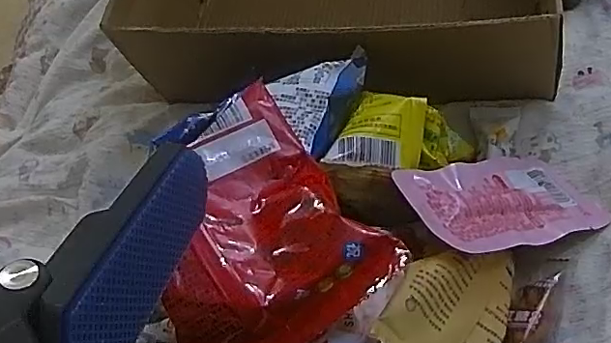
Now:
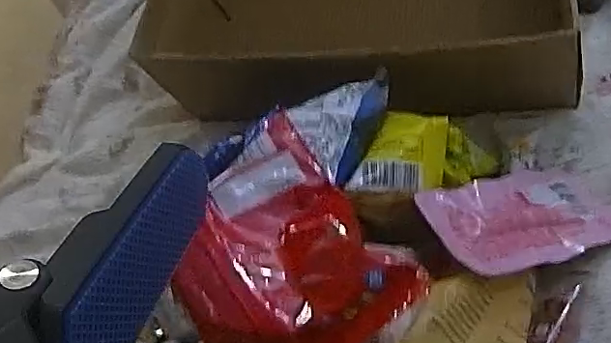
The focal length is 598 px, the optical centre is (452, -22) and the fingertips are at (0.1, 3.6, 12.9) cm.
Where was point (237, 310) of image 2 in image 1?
[205, 282]
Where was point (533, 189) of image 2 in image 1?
[511, 175]
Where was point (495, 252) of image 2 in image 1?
[475, 232]
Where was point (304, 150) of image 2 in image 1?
[279, 119]
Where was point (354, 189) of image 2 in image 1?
[330, 163]
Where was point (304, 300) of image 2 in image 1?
[276, 274]
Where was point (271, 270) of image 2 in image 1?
[242, 241]
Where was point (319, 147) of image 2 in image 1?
[294, 120]
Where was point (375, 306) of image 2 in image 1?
[352, 280]
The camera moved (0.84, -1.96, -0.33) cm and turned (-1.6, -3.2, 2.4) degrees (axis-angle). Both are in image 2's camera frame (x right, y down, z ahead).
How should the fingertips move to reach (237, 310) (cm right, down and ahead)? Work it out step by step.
Match in image 1: (205, 282)
Lens distortion: too large to triangulate
Estimated depth: about 18.5 cm
Right of the camera: about -7.9 cm
Down from the camera: about 12.2 cm
From the fingertips = (right, down, depth) - fingertips = (-7.9, 12.2, 18.5) - (0.1, 3.6, 12.9) = (-8.0, 8.6, 5.6) cm
Between the fingers? no
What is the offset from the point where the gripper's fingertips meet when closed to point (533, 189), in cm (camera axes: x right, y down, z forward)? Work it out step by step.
Match in image 1: (511, 175)
Lens distortion: too large to triangulate
Estimated depth: about 29.5 cm
Right of the camera: about 4.2 cm
Down from the camera: about 11.0 cm
From the fingertips = (right, down, depth) - fingertips = (4.2, 11.0, 29.5) - (0.1, 3.6, 12.9) = (4.1, 7.4, 16.6) cm
Between the fingers? no
